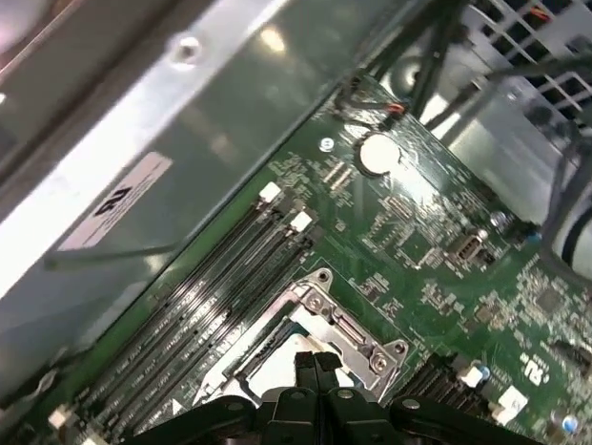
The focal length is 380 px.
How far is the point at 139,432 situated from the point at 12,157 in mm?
189

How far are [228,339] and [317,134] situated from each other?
11.7 centimetres

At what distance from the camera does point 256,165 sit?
0.635ft

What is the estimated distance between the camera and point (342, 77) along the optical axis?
195 mm

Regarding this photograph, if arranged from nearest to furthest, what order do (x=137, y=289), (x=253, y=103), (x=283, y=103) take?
(x=253, y=103)
(x=283, y=103)
(x=137, y=289)

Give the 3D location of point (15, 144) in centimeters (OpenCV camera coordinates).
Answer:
(-3.7, -1.0, 4.9)

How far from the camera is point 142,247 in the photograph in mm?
136

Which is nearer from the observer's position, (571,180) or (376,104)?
(571,180)

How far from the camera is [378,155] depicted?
0.20 metres

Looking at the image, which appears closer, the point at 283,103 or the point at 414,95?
the point at 283,103

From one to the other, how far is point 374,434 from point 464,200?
0.498 feet

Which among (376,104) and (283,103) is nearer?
(283,103)

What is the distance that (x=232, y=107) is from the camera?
103mm

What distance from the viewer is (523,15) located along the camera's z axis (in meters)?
0.18

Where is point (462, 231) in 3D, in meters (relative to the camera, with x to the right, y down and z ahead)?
(0.090, 0.005, 0.204)

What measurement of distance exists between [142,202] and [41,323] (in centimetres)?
5.3

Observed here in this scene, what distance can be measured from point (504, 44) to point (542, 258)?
0.380 ft

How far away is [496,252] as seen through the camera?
20.5cm

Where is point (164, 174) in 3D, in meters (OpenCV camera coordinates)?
(-0.034, -0.013, 0.098)

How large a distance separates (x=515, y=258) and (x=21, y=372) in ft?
0.78

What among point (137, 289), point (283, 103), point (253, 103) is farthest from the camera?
point (137, 289)

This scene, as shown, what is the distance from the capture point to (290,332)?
193 millimetres

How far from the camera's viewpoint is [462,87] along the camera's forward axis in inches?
8.74
